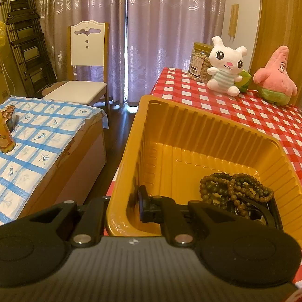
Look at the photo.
<question>Which is further into the scene, the yellow ribbed tray seen at (207, 118) or the point at (112, 19)? Tell me briefly.</question>
<answer>Looks like the point at (112, 19).</answer>
<question>How far is the point at (163, 56) from me, looking through this camera? Give it in metres. Roughly is fine. Answer in a sentence.</question>
<answer>I'd estimate 1.36 m.</answer>
<question>The nut jar seen at (199, 61) and the point at (224, 54): which is further from the camera? Tell me briefly.</question>
<answer>The nut jar seen at (199, 61), by depth.</answer>
<question>I need to know if the low blue-clothed table seen at (10, 162) is closer than 1.4 m to the camera.</question>
<answer>yes</answer>
<question>What's the distance from my viewpoint to the point at (151, 155)? Give it in metres. Roughly is fine. Tell me briefly.</question>
<answer>0.25 m or so.</answer>
<question>From where this photo was taken, how far away is the point at (235, 54)? Give it in metres. Roughly is fine. Answer in a sentence.</question>
<answer>I'd estimate 0.44 m.</answer>
<question>depth from camera for the point at (85, 104)
Give it in metres. Roughly is fine. Answer in a sentence.</question>
<answer>I'd say 1.04 m.</answer>
